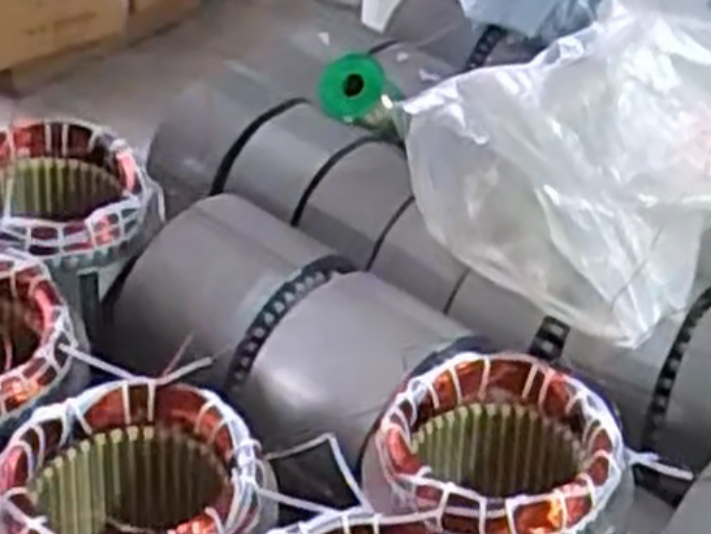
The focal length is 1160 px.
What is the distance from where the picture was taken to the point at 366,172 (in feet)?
3.077

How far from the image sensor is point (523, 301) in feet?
2.730

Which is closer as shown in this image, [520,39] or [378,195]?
[378,195]

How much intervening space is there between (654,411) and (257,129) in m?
0.393

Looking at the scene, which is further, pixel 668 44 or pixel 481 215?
pixel 481 215

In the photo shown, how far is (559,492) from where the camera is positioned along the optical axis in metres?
0.630

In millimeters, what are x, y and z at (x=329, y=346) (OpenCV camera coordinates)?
(-17, 54, 806)

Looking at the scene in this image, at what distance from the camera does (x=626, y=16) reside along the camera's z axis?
32.33 inches

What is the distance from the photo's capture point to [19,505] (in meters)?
0.617

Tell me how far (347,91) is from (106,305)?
0.300m

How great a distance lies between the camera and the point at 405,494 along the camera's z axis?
0.653 metres

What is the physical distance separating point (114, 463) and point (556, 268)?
0.328 meters

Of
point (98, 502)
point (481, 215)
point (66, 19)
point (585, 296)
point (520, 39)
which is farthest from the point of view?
point (66, 19)

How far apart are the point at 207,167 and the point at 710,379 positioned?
0.445m

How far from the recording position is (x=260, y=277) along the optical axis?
32.16 inches

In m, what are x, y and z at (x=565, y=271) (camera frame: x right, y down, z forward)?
(0.151, 0.004, 0.826)

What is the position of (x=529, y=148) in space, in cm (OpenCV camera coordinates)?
(10.9, -7.4, 71.9)

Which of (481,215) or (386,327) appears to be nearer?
(386,327)

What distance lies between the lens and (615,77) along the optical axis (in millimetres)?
766

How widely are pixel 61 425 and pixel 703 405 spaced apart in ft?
1.355

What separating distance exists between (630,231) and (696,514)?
0.178m

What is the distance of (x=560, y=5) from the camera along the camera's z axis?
3.672 ft

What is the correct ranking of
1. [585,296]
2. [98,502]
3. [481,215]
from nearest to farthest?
[98,502]
[585,296]
[481,215]
